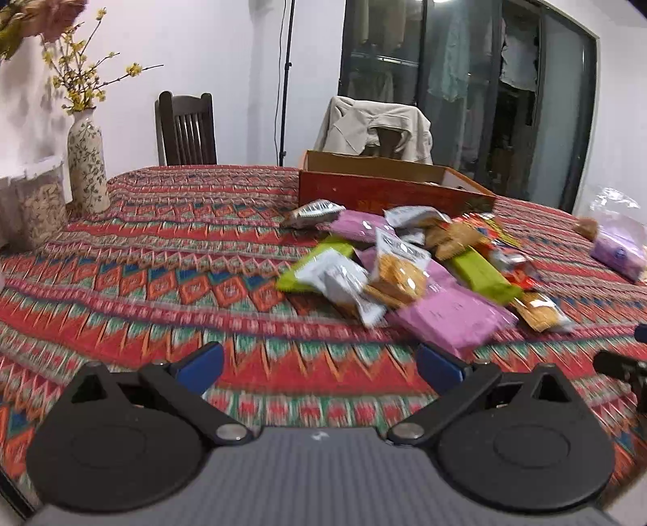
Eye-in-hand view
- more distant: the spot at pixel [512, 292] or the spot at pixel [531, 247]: The spot at pixel [531, 247]
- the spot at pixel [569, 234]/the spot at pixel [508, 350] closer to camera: The spot at pixel [508, 350]
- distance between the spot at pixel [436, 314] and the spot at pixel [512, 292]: 10 cm
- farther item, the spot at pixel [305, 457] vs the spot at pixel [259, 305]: The spot at pixel [259, 305]
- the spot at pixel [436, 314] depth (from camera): 22 cm
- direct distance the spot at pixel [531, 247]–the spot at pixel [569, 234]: 26 cm
